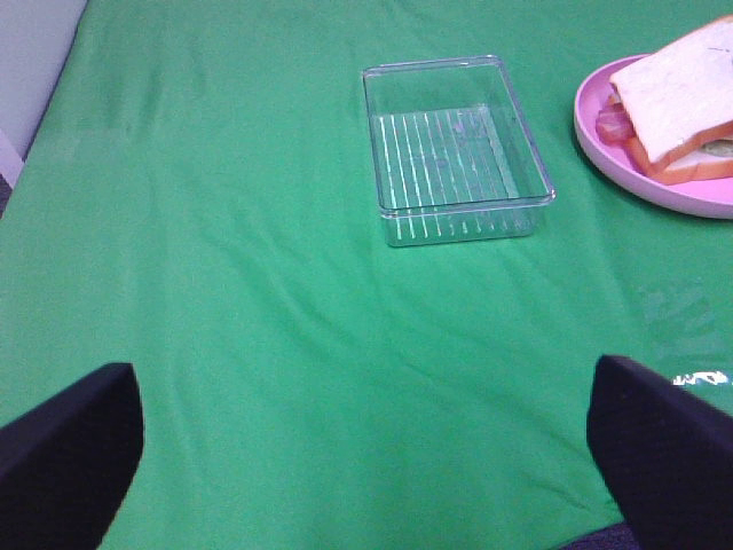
### Which has more distance from the camera: pixel 53,377 or pixel 470,233?
Pixel 470,233

### How far off is pixel 488,236 from whoever took this picture, in centimetres?
46.3 centimetres

### Given 20 centimetres, is pixel 113,226 nearer the camera than that?
No

### Pixel 31,301: less than 20 centimetres from camera?
No

### What's the camera depth reading for pixel 316,164, in centimetres?
52.8 centimetres

### Tell me the distance between the camera and pixel 466,259. (in centimetres)
45.1 centimetres

### Can you measure pixel 31,301 to pixel 113,226, in centimetres?
8.7 centimetres

